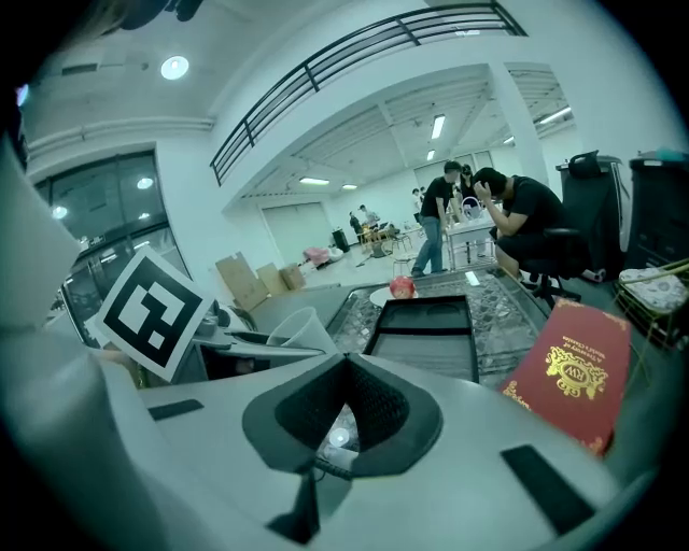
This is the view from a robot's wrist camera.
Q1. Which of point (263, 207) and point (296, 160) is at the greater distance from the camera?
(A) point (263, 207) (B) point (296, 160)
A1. A

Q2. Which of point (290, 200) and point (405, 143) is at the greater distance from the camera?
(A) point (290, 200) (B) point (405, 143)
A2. A

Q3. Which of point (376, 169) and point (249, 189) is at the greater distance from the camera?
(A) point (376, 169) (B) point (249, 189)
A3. A

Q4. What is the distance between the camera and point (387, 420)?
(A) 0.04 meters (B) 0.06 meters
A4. B

